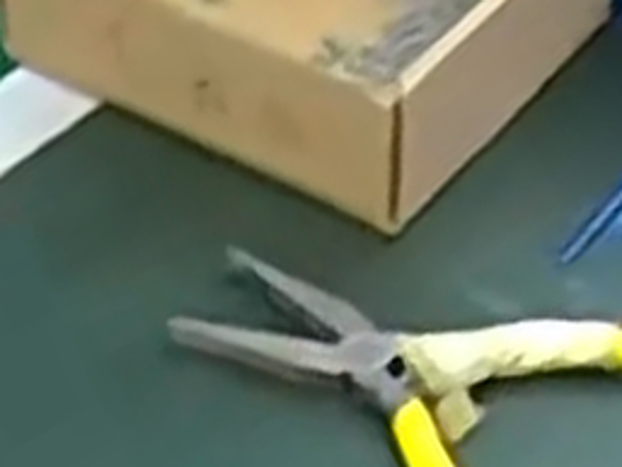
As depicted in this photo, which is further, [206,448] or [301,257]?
[301,257]

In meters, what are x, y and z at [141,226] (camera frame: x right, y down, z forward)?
(-0.052, -0.002, 0.589)

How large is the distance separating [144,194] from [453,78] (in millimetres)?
104

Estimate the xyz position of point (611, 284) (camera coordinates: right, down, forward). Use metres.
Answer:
(0.088, 0.015, 0.572)

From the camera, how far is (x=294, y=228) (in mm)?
595

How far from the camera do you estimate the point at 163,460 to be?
1.700 feet

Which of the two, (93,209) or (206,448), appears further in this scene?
(93,209)

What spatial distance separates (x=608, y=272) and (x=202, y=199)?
128 mm

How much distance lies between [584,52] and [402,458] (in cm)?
18.2

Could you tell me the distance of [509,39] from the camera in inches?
23.86

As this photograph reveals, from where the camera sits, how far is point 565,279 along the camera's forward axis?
1.890 ft

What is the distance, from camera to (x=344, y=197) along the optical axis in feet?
1.920

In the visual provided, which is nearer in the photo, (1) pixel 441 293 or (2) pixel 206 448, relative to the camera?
(2) pixel 206 448

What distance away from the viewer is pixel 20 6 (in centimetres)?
63.0

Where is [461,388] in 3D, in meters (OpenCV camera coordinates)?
(0.041, 0.042, 0.525)

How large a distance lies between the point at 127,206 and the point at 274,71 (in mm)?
65

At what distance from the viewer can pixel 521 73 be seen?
61.3 cm

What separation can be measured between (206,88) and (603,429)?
0.167 meters

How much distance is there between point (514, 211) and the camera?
1.967 ft

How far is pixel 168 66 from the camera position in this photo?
1.985 feet

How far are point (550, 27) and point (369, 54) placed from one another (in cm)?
6.4
